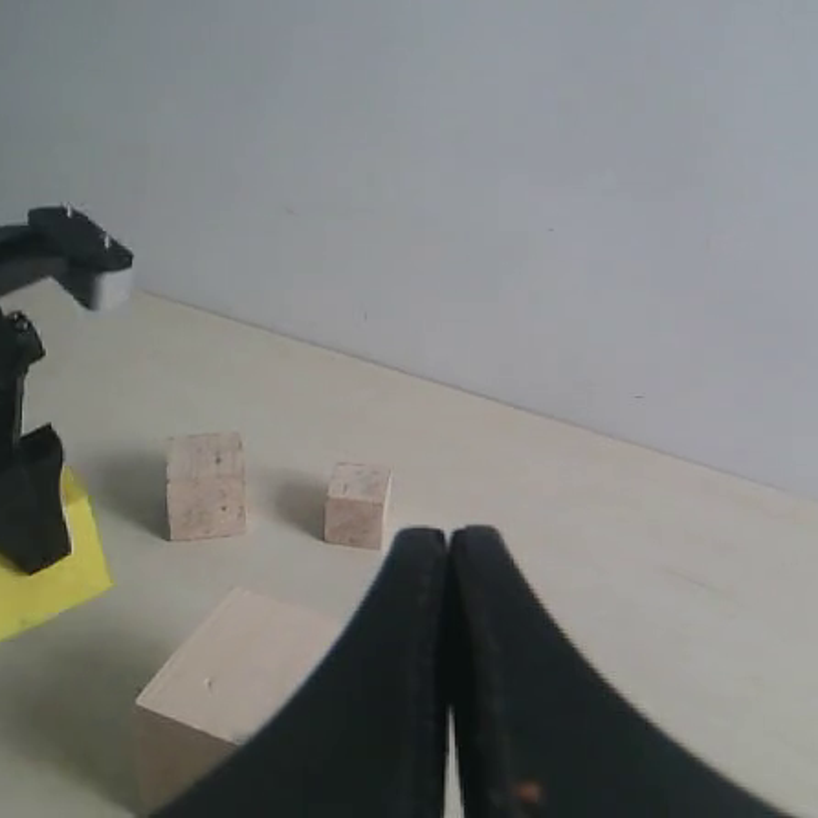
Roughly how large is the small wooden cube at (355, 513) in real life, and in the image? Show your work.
Real size ~ 5.4 cm
Edge pixels: (351, 544), (362, 464)
Size in pixels = sqrt((362 - 351)**2 + (544 - 464)**2) = 81 px
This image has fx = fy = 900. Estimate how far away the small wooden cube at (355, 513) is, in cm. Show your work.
Distance from the camera = focal length * real size / size in pixels = 900 * 5.4 / 81 = 60.0 cm
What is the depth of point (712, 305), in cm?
68.2
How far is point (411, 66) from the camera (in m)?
0.708
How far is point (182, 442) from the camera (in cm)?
61.2
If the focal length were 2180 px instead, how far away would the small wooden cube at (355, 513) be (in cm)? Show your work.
Distance from the camera = focal length * real size / size in pixels = 2180 * 5.4 / 81 = 145.3 cm
